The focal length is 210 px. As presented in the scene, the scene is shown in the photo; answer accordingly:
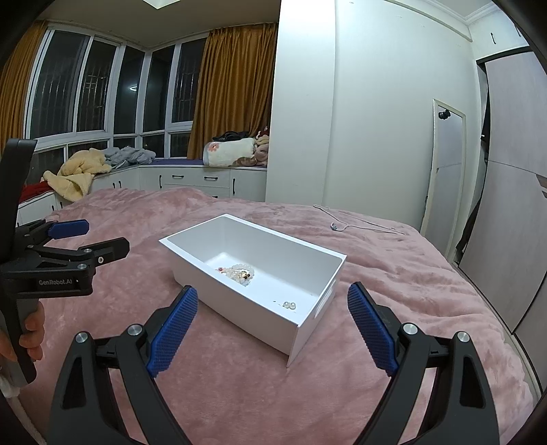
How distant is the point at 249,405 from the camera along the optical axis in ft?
0.608

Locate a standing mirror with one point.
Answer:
[444,171]

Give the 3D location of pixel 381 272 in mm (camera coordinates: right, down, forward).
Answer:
(257, 107, 444)

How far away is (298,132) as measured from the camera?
4.011 ft

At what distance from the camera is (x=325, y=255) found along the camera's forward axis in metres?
0.359

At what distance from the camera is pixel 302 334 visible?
241 mm

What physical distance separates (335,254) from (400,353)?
0.298 metres

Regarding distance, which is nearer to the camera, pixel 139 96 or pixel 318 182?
pixel 318 182

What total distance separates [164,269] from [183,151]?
2371 mm

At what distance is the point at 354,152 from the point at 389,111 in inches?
16.35

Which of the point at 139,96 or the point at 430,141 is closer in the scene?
the point at 430,141

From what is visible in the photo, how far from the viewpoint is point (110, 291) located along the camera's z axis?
0.294m

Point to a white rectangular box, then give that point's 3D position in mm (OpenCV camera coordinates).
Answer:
[239,301], at (-45, 97, 265)

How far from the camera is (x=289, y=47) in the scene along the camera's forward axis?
39.00 inches

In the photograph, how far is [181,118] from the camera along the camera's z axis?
2208mm

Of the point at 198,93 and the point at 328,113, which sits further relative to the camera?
the point at 198,93

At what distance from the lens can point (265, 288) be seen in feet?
1.335

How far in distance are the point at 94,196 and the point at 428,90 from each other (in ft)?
7.545

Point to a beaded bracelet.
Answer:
(241, 272)

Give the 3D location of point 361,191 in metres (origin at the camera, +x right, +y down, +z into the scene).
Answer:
(0.607, -0.249, 1.348)

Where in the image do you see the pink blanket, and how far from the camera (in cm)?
(392, 290), 37.7 cm

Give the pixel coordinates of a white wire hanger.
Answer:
(355,220)
